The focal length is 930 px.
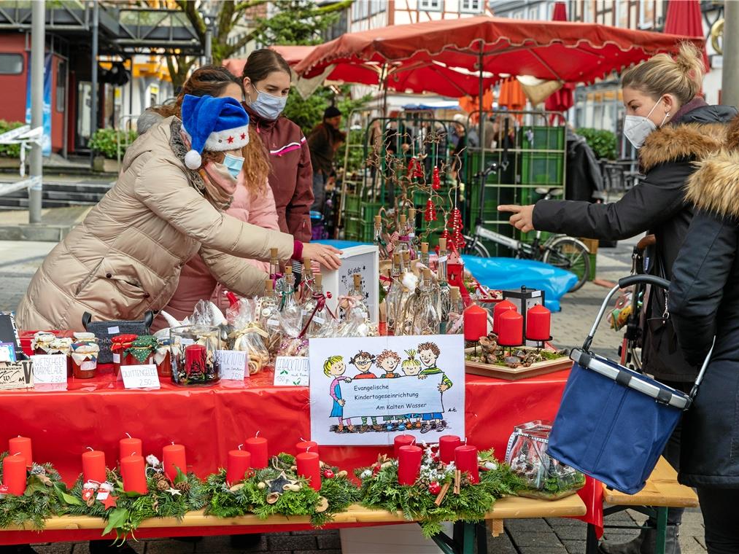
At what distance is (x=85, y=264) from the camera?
326 cm

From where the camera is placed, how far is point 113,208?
3.21m

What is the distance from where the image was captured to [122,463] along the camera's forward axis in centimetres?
278

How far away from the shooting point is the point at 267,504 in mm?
2779

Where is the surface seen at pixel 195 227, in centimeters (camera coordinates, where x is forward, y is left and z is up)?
(311, 58, 16)

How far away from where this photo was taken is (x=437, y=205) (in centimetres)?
560

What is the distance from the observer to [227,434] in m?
2.95

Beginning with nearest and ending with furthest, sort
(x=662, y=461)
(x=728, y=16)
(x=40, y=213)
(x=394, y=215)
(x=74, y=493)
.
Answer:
(x=74, y=493) < (x=662, y=461) < (x=394, y=215) < (x=728, y=16) < (x=40, y=213)

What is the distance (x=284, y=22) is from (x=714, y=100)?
12738 millimetres

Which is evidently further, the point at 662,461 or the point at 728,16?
the point at 728,16

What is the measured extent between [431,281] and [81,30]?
76.8ft

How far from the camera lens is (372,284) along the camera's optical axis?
3.68 m

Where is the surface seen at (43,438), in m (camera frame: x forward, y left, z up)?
(2.89, 1.01, -0.50)

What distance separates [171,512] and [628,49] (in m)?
7.93

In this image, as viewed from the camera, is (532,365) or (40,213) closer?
(532,365)

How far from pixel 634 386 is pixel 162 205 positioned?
5.33ft

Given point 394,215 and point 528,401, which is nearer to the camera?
point 528,401

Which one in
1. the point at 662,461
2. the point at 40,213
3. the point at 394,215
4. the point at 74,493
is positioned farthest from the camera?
the point at 40,213

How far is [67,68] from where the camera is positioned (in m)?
28.1

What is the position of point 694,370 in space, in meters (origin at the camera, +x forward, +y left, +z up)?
(3.09, -1.09, -0.31)

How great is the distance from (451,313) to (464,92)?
12.2 meters

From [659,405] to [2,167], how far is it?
67.3 feet

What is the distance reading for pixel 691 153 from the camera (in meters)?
3.05
